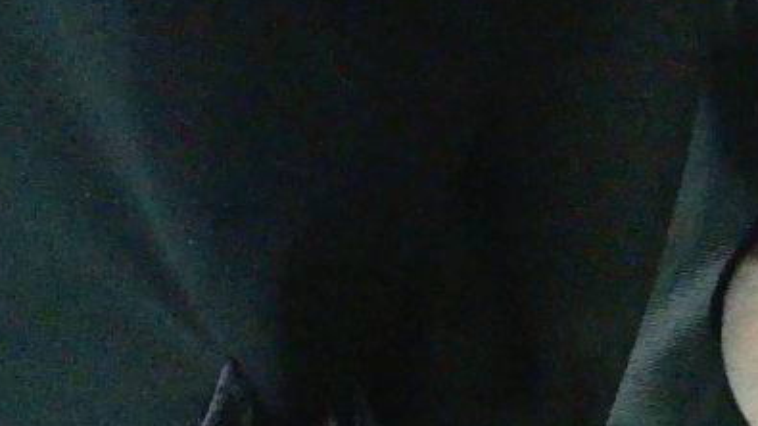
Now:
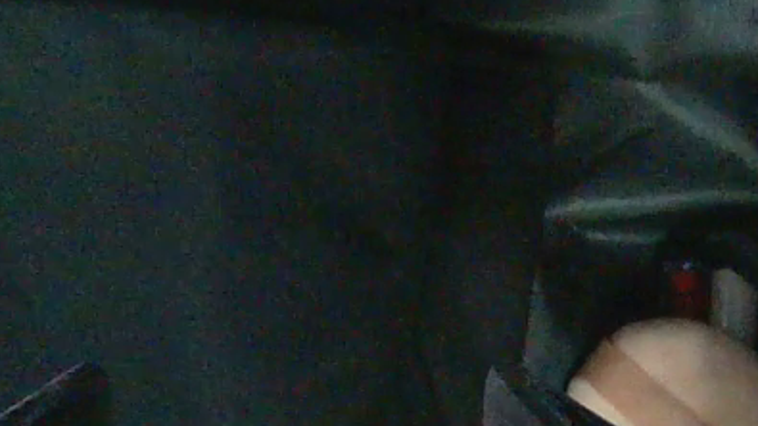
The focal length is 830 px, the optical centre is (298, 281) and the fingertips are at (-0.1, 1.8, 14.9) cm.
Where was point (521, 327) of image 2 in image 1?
[672, 181]
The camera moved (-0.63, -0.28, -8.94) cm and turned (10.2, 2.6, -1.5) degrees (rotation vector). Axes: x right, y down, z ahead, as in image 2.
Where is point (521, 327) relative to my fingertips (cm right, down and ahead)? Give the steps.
In image 1: (672, 181)
Lens distortion: small
Without the rotation = (672, 181) rotated by (-10.2, -2.6, 1.5) degrees = (626, 339)
Parallax in x = 626 - 521 = 105 px
Pixels from centre = 626 - 298 = 328 px
Depth = (focal length × move right - pixels from centre × move ahead) / parallax = (830 × (-0.63) - 328 × (-8.94)) / 105 = (-522.9 - (-2932.32)) / 105 = 2409.42 / 105 = 22.9 cm
Right of the camera = (x - centre x) × depth / focal length = (521 - 298) × 22.9 / 830 = 6.2 cm
Down from the camera = (y - centre y) × depth / focal length = (327 - 281) × 22.9 / 830 = 1.3 cm
Offset = (right, down, depth) - fingertips = (6.2, 1.3, 22.9) - (-0.1, 1.8, 14.9) = (6.3, -0.5, 8.0) cm
Between the fingers? no
